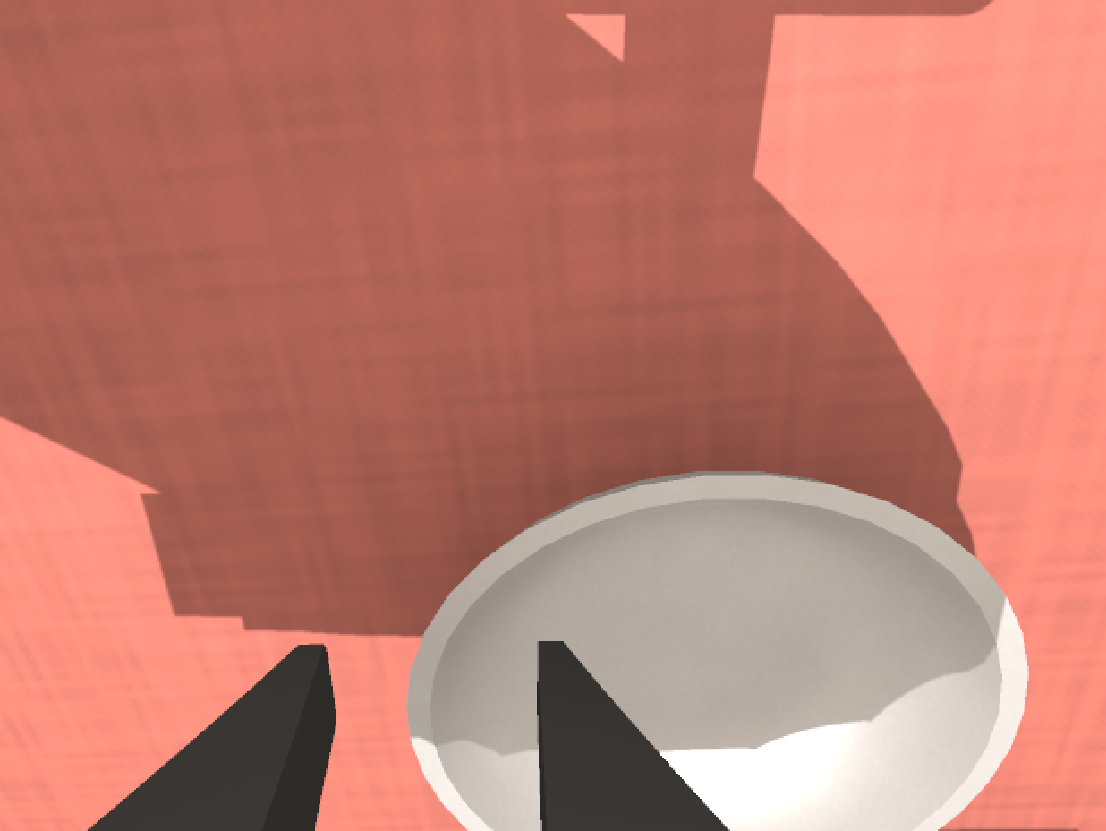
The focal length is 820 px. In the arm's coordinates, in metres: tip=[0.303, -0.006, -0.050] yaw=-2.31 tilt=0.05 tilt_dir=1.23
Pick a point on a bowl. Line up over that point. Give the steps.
Bowl: at (734, 665)
Going straight down, the gripper lands at: (437, 658)
Offset right in the picture ≈ 0.041 m
Offset up in the picture ≈ -0.015 m
Picture right, in the arm's axes = (cos(yaw), sin(yaw)) = (cos(-2.31), sin(-2.31)) = (-0.674, -0.739)
Picture up, in the arm's axes = (-sin(yaw), cos(yaw)) = (0.739, -0.674)
Move = offset right * picture right + offset up * picture up = 0.041 * (-0.674, -0.739) + (-0.015) * (0.739, -0.674) = (-0.039, -0.020) m
Goal = tip + move = (0.303, -0.006) + (-0.039, -0.020) = (0.264, -0.026) m
Distance to move = sqrt((-0.039)^2 + (-0.020)^2) = 0.044 m
Lined up before the move (within 0.02 m)? 0.044 >= 0.02, so no
